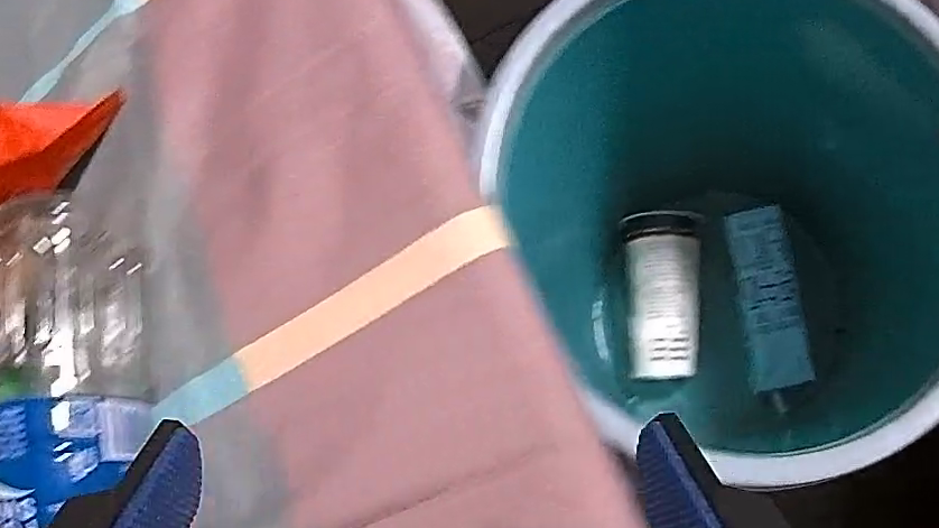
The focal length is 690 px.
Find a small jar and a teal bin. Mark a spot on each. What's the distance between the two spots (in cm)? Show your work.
Small jar: pixel (661, 303), depth ≈ 43.8 cm
Teal bin: pixel (768, 67), depth ≈ 31.8 cm
Gap across the image ≈ 13.2 cm
Depth gap = 43.8 - 31.8 = 12.0 cm
Straight-line distance = sqrt(gap across the image^2 + depth gap^2) = sqrt(13.2^2 + 12.0^2) = 17.8 cm
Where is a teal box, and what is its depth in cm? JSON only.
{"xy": [768, 303], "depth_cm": 40.7}
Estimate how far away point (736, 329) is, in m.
0.415
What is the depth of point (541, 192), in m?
0.336
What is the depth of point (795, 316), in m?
0.396
